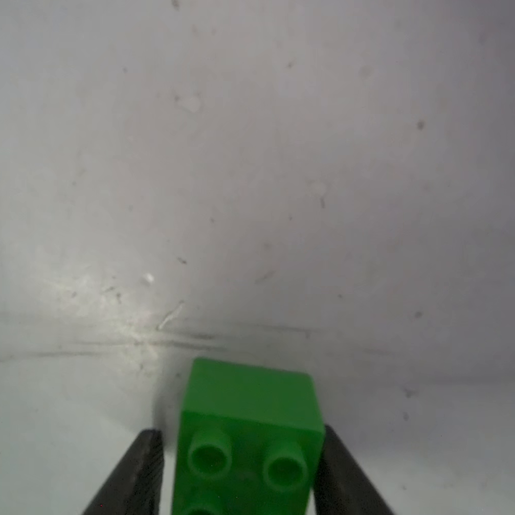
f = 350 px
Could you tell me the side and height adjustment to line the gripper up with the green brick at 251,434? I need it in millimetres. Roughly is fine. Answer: 3 millimetres right and 22 millimetres up should do it.
